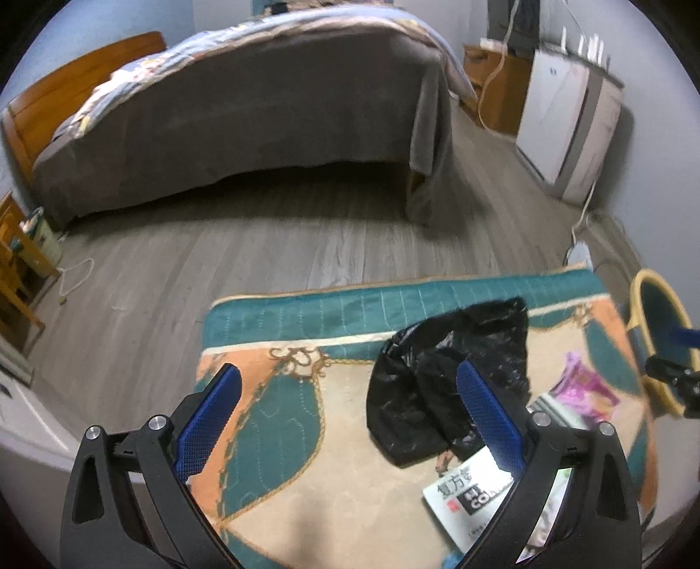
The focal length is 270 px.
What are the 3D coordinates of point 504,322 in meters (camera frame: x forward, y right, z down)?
(0.187, 0.122, 0.026)

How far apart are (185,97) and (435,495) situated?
87.6 cm

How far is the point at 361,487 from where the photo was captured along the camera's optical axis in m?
0.166

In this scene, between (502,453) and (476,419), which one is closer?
(502,453)

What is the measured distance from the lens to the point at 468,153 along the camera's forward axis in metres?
0.952

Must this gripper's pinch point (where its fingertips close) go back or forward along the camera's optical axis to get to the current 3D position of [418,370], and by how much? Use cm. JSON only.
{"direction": "forward", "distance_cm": 5.5}

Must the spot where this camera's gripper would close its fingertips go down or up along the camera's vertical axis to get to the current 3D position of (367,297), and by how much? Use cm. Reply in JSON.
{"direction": "up", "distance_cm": 2.7}

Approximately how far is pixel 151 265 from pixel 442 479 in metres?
0.825

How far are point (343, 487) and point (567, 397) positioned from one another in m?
0.212

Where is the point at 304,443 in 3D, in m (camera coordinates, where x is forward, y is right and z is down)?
(0.187, -0.036, 0.122)

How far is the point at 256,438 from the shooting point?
18.6 centimetres

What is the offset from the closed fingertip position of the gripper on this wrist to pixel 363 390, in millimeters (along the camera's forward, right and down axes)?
(82, 11, 49)

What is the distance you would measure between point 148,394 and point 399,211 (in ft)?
2.507

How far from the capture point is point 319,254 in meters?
0.619

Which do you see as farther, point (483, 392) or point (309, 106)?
point (309, 106)

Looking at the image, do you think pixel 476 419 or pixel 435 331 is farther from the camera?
pixel 435 331

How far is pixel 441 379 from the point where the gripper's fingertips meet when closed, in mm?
92

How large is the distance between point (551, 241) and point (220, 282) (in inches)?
36.59

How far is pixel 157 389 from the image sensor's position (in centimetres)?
42.5

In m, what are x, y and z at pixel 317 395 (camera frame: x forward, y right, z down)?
(0.210, -0.027, 0.087)

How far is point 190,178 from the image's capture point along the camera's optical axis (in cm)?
66.3

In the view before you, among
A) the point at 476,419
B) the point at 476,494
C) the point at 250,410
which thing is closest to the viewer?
the point at 476,419

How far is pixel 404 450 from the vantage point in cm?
17.5

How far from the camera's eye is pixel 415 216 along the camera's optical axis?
2.183ft

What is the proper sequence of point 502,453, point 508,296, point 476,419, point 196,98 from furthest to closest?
point 196,98 > point 508,296 > point 476,419 > point 502,453

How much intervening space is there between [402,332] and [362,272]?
0.394 m

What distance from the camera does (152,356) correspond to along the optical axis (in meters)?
0.469
